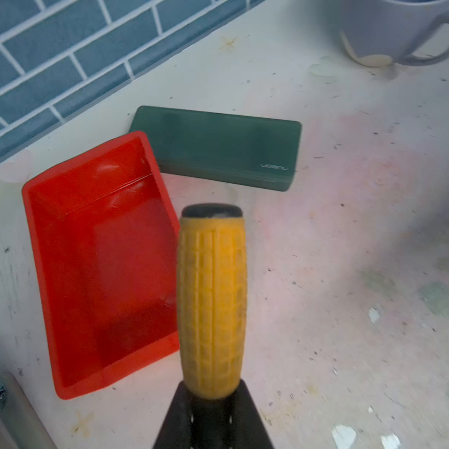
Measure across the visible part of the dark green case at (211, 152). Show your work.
Real size ≈ 7.5 cm
Edges: (208, 178), (217, 113)
Size in the image = √((217 - 208)² + (178 - 113)²) = 66 px
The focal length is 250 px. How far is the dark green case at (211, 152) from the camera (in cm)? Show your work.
Depth = focal length · real size / size in the image = 250 · 7.5 / 66 = 28.4 cm
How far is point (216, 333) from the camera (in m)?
0.07
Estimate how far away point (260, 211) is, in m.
0.27
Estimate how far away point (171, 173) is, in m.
0.30
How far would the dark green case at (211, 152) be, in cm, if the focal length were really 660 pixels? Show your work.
Depth = focal length · real size / size in the image = 660 · 7.5 / 66 = 75.0 cm
